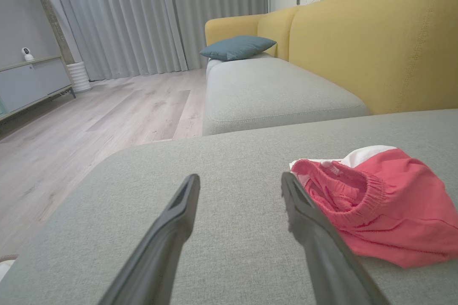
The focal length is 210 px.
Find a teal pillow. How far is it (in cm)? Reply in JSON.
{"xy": [236, 46], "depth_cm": 160.1}
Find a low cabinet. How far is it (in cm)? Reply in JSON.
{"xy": [10, 88], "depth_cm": 169.8}
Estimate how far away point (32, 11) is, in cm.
229.0
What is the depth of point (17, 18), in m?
2.096
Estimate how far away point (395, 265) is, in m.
0.200
